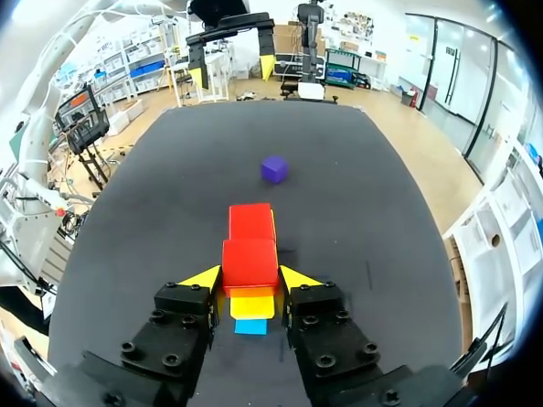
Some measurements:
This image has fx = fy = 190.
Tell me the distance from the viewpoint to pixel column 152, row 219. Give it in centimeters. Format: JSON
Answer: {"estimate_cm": 26.4}
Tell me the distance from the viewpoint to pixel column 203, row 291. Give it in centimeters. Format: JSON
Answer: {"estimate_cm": 7.5}
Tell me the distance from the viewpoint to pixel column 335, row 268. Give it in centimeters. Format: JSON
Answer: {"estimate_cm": 22.5}
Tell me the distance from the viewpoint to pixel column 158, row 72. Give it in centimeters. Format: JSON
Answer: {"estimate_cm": 292.2}
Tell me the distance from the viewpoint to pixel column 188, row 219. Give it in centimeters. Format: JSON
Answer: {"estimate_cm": 26.7}
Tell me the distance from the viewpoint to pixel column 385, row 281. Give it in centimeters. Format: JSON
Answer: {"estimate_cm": 20.9}
